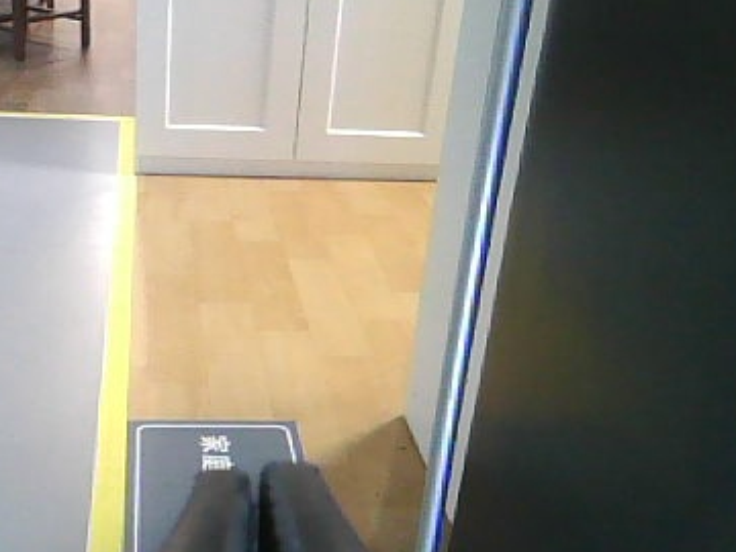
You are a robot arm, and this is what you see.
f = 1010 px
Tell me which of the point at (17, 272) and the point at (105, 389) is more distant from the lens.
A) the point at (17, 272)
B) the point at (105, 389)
A
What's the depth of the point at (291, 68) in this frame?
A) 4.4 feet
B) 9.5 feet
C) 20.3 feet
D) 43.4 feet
B
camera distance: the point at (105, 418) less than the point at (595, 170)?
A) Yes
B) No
B
